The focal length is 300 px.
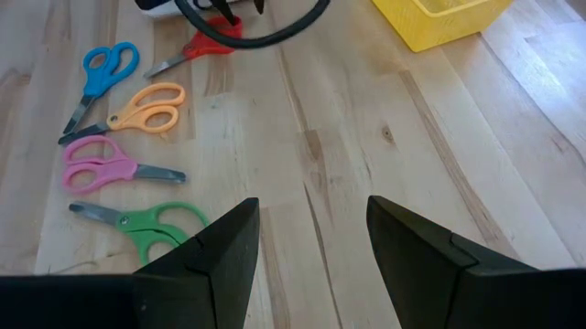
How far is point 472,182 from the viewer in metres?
0.244

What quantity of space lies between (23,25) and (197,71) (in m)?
0.250

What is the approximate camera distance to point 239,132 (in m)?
0.279

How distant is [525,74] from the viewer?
29.3 cm

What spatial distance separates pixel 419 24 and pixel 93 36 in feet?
1.197

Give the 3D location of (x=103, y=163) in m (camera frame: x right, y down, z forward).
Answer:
(-0.167, 0.001, 0.263)

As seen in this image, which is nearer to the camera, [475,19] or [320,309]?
[320,309]

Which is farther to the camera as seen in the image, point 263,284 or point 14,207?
point 14,207

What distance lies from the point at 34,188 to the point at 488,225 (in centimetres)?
38.2

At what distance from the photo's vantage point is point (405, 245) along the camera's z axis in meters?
0.084

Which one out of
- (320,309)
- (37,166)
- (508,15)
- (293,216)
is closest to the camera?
(320,309)

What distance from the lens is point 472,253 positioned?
2.61 inches

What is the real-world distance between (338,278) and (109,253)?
178 mm

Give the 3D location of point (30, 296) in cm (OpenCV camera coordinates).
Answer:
(-3.1, 1.6, 3.6)

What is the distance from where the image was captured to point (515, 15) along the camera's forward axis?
1.090 ft

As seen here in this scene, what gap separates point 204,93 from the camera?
11.91 inches

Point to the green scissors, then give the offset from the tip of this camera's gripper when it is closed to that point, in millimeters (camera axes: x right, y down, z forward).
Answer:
(147,222), offset (-125, 30, 128)

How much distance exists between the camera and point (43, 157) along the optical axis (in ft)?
0.908
